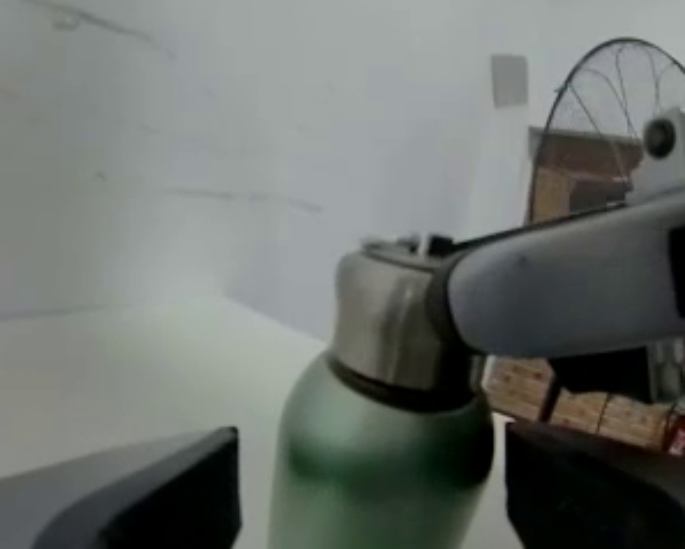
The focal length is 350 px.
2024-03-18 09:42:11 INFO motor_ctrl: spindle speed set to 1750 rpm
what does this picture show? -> a blurry close-up of a green bottle with a silver top between dark gripper fingers, with a pale wall behind it.
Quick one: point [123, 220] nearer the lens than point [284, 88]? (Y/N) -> Y
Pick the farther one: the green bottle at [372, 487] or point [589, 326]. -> The green bottle at [372, 487]
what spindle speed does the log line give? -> 1750 rpm
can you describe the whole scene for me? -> a green bottle with a metallic top stands in front of the camera, between two dark gripper fingers. a grey arm-like part reaches in from the right, close to the top of the bottle. behind it there's a pale surface, a whitish wall and some brown brickwork or tiling on the right.
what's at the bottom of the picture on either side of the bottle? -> dark gripper fingers
